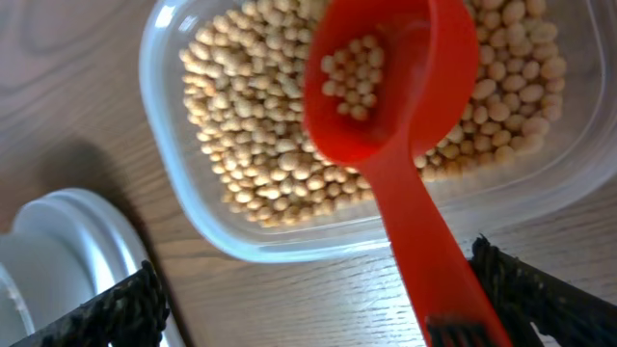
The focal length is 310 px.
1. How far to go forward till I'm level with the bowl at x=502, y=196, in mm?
About 10 mm.
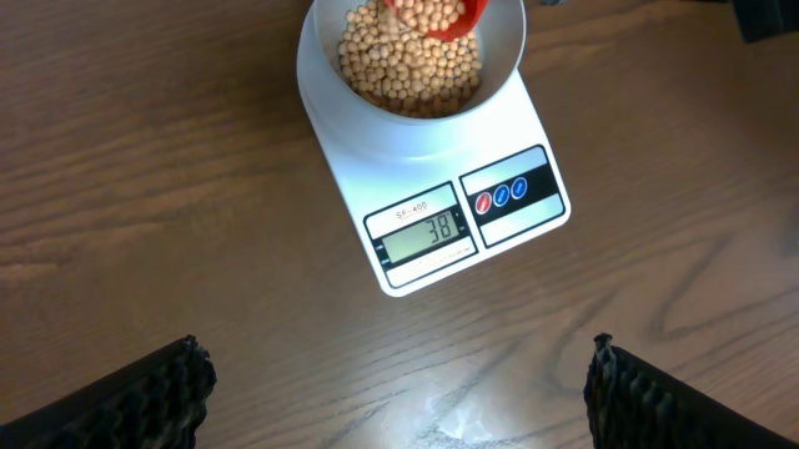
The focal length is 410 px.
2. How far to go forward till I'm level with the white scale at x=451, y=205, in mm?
About 192 mm.
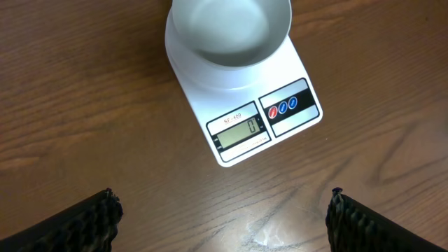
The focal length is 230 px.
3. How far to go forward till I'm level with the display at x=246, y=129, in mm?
About 184 mm.
